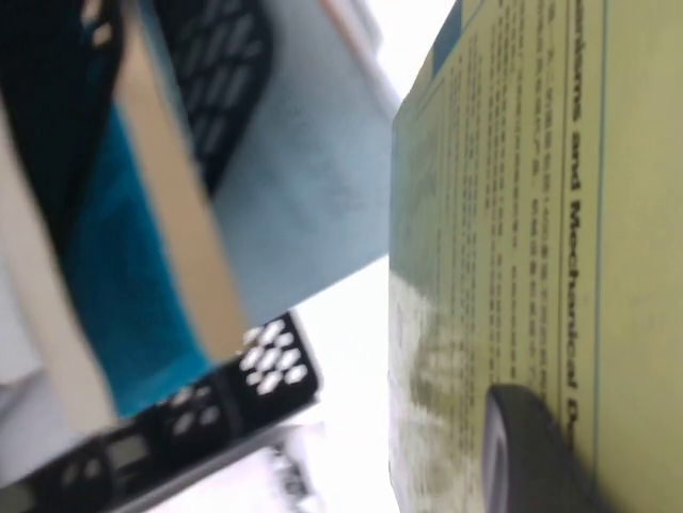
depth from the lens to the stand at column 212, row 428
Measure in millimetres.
445 mm.
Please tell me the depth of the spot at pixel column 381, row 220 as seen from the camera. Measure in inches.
15.8 in.
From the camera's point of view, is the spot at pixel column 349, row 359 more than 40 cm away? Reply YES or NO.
YES.
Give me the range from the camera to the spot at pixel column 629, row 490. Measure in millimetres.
83 mm.
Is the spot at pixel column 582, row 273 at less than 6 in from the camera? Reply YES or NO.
YES.
